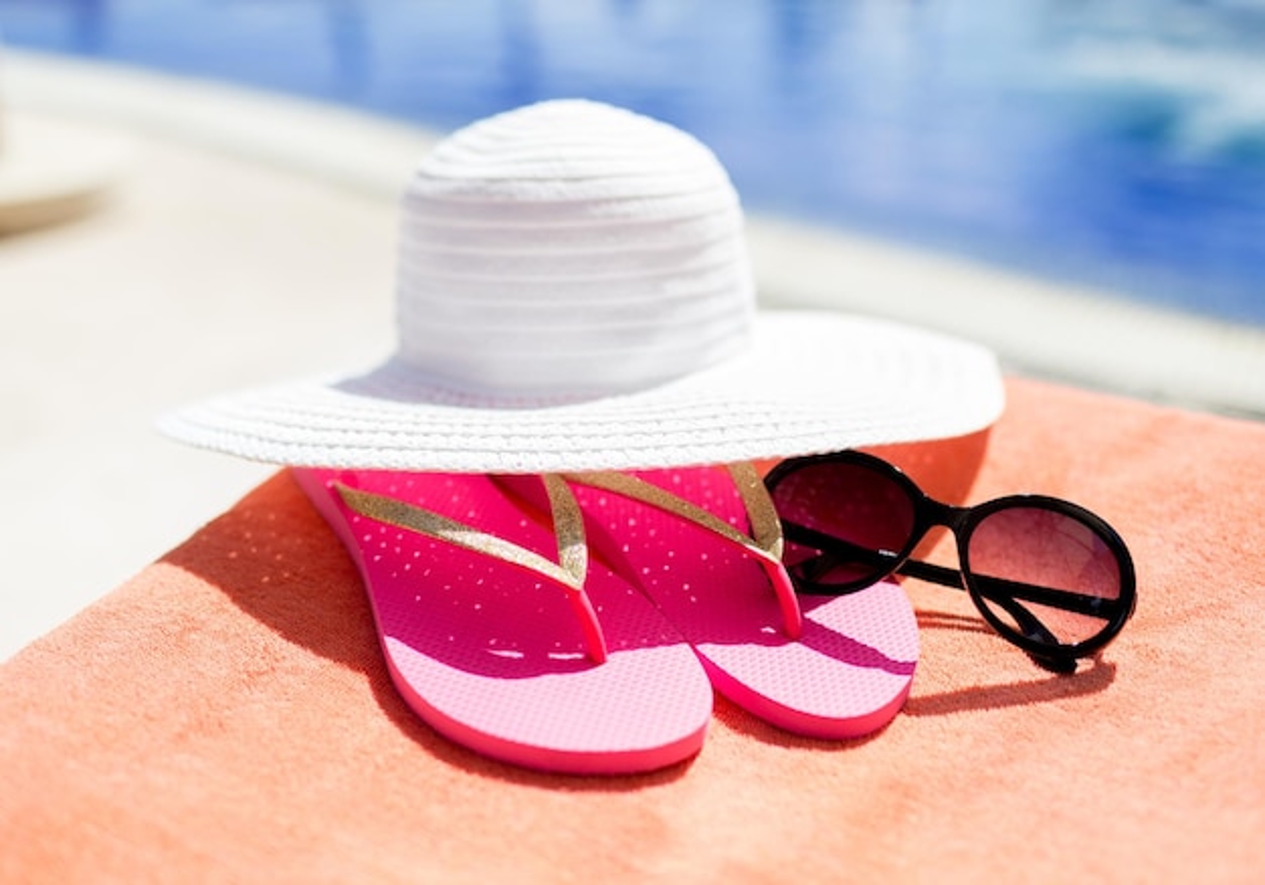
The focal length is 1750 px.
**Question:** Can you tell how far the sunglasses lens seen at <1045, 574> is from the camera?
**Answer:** 66.7 cm

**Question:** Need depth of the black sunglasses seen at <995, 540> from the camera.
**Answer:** 67.7 cm

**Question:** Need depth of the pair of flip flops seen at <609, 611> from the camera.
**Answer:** 68.2 cm

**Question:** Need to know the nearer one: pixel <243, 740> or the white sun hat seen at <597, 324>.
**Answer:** Pixel <243, 740>

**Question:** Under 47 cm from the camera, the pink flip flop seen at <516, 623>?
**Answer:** No

